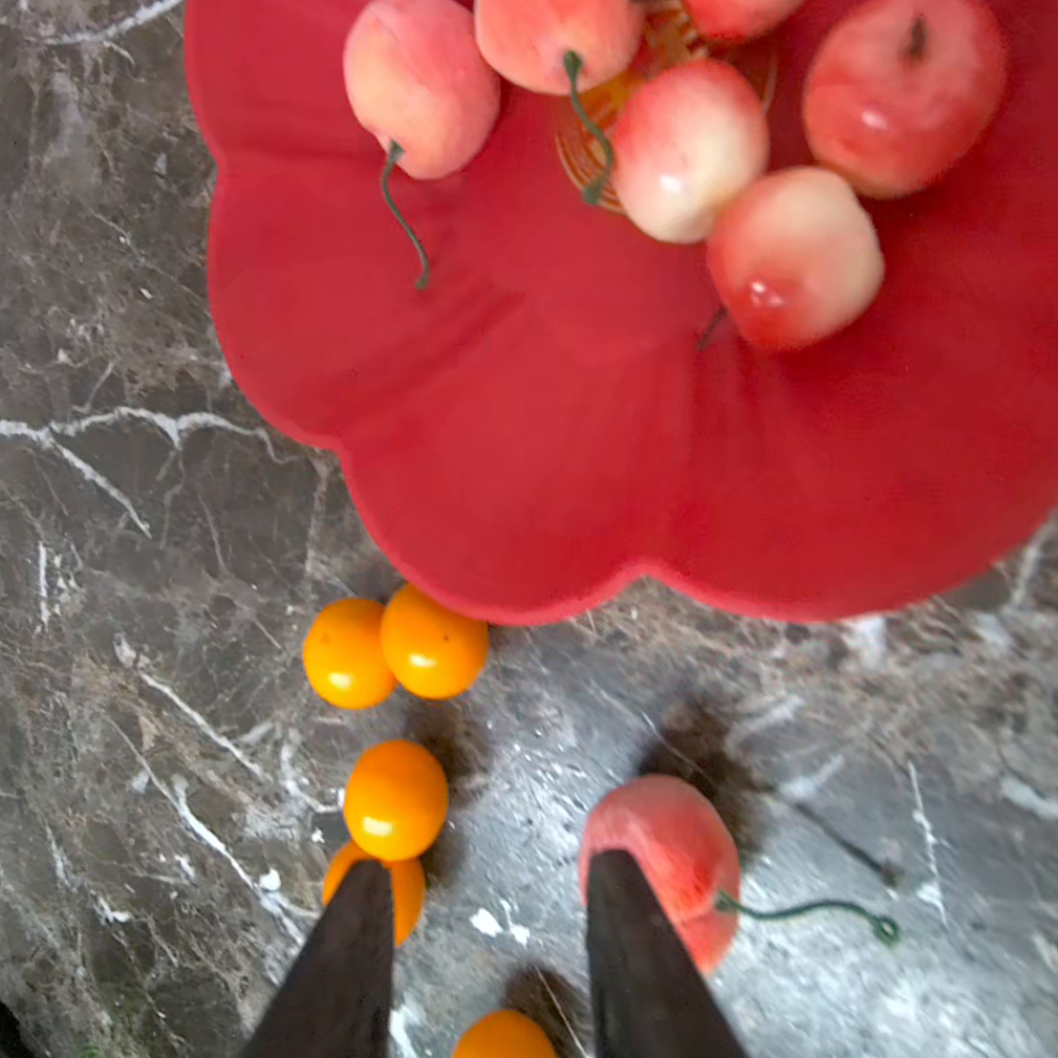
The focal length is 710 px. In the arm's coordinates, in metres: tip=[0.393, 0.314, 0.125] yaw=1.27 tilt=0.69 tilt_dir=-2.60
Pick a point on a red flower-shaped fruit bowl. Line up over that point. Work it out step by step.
Red flower-shaped fruit bowl: pixel (575, 432)
Spot straight below the gripper: (708, 686)
Gap right in the image ≈ -0.031 m
Gap up in the image ≈ 0.063 m
Image right, in the arm's axes = (cos(yaw), sin(yaw)) = (cos(1.27), sin(1.27)) = (0.296, 0.955)
Image up, in the arm's axes = (-sin(yaw), cos(yaw)) = (-0.955, 0.296)
Move = gap right * image right + gap up * image up = -0.031 * (0.296, 0.955) + 0.063 * (-0.955, 0.296) = (-0.069, -0.011) m
New position = tip + move = (0.393, 0.314) + (-0.069, -0.011) = (0.324, 0.303) m
Distance to move = sqrt((-0.069)^2 + (-0.011)^2) = 0.070 m
Lined up to begin with (within 0.02 m)? 0.070 >= 0.02, so no
